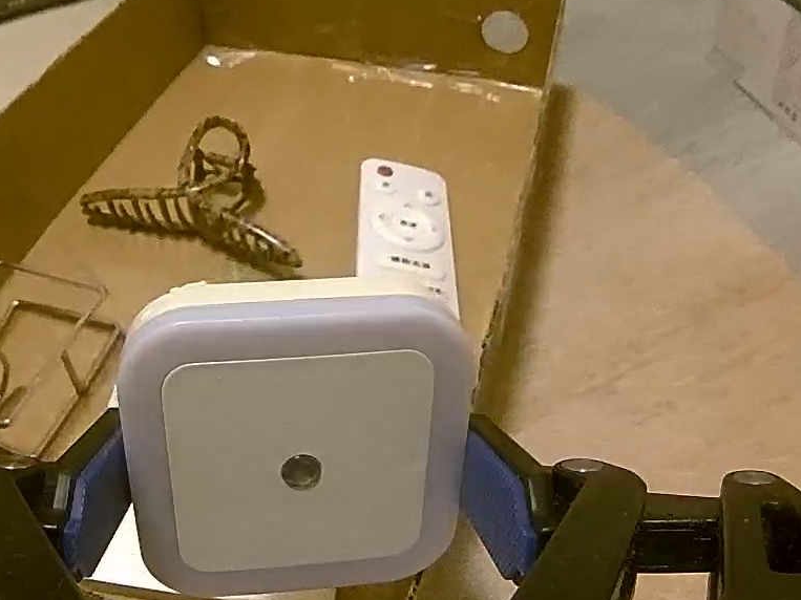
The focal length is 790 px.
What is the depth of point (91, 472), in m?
0.105
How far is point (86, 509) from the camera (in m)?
0.099
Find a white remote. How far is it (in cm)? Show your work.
Pixel: (401, 202)
Opposite edges: (358, 236), (450, 236)
Apparent span = 450 - 358 = 92 px
Actual span ≈ 3.6 cm
Distance from the camera = focal length * actual span / apparent span = 790 * 3.6 / 92 = 30.9 cm
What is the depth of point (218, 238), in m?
0.330
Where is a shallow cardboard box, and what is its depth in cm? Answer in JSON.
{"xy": [337, 61], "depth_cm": 42.9}
